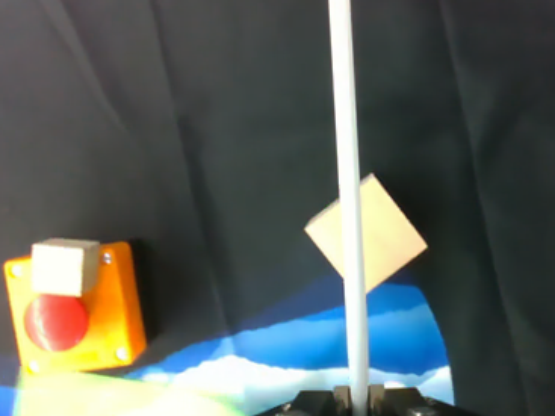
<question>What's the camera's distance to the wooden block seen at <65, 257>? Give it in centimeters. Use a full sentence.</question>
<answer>Seen from the camera, the wooden block seen at <65, 257> lies at a depth of 41.7cm.</answer>
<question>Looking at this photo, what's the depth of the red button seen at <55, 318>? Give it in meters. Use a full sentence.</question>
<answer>The depth of the red button seen at <55, 318> is 0.426m.</answer>
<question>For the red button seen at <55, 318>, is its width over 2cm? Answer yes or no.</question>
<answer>yes</answer>
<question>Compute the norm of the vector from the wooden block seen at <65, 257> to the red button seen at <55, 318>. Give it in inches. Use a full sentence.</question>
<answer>The real-world distance between the wooden block seen at <65, 257> and the red button seen at <55, 318> is approximately 1.6in.</answer>
